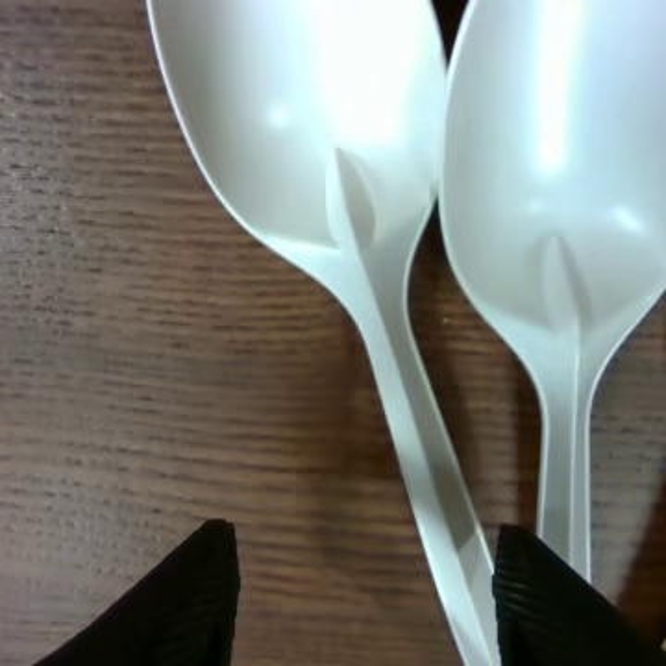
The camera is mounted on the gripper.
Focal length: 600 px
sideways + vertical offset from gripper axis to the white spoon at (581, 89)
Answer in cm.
3.0 cm right and 6.7 cm up.
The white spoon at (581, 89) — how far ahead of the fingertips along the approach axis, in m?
0.017 m.
